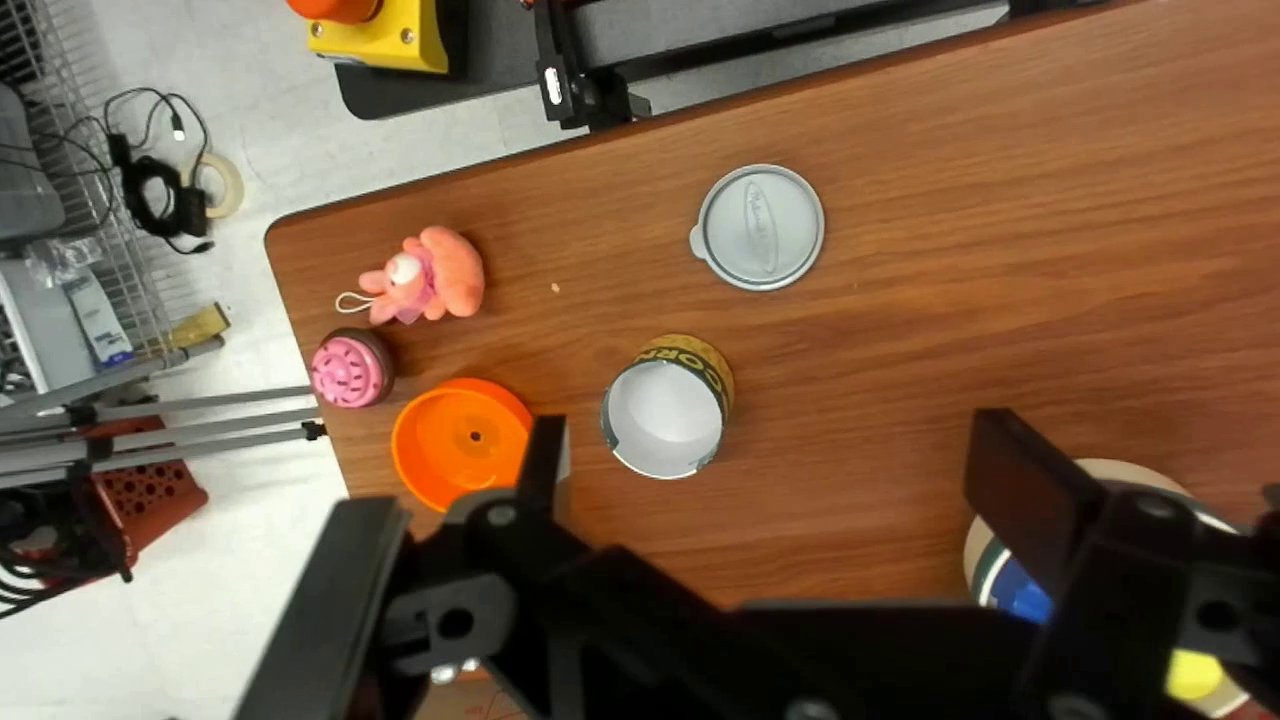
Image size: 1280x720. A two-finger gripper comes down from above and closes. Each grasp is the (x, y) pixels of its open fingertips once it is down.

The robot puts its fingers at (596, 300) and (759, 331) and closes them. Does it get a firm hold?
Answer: No

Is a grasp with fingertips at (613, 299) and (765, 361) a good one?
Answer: No

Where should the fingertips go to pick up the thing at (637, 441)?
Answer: [[609, 359], [742, 442]]

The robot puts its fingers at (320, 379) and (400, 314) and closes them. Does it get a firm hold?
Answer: Yes

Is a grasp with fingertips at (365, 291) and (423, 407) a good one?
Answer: No

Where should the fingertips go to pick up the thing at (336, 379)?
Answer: [[333, 306], [389, 419]]

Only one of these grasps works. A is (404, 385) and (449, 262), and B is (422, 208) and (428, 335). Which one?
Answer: B

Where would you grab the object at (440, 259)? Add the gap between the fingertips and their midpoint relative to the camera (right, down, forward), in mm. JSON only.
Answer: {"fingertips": [[398, 223], [429, 329]], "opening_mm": 65, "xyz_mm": [-134, -49, 439]}

